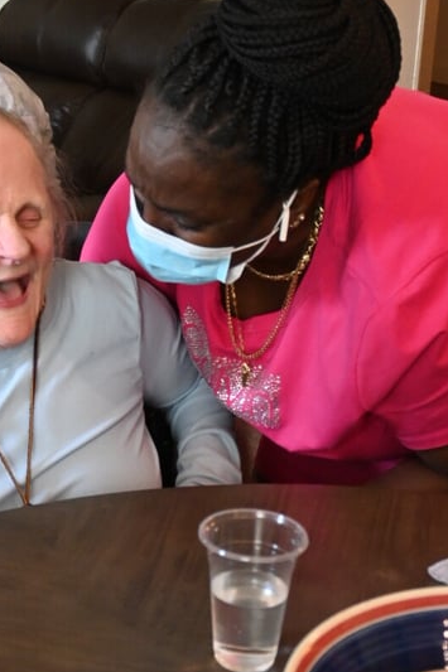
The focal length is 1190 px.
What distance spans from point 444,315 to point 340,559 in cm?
28

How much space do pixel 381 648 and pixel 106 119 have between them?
323 cm

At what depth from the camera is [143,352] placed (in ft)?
4.79

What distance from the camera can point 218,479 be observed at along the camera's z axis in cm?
141

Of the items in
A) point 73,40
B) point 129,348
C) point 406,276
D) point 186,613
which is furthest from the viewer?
point 73,40

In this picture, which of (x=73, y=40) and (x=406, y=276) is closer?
(x=406, y=276)

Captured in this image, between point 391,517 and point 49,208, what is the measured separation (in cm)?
54

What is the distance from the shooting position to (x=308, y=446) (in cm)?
139

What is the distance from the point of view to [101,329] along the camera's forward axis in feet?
4.65

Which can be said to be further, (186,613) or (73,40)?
(73,40)

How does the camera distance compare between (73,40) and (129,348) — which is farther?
(73,40)

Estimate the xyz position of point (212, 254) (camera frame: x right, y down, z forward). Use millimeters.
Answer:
(-12, -85, 1231)

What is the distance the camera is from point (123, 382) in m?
1.42

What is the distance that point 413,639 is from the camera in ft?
2.81

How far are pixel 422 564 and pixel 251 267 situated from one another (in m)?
0.40

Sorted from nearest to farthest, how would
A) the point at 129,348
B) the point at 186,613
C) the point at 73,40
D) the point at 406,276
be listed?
the point at 186,613, the point at 406,276, the point at 129,348, the point at 73,40

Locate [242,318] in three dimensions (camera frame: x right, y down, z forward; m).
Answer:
(0.02, -0.02, 1.39)

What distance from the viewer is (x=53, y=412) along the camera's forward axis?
136 cm

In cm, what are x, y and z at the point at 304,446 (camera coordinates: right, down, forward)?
(9, 13, 139)

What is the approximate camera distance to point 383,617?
848mm

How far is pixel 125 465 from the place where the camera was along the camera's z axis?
4.51 ft

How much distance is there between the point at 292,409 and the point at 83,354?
252mm

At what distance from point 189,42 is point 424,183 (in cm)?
28
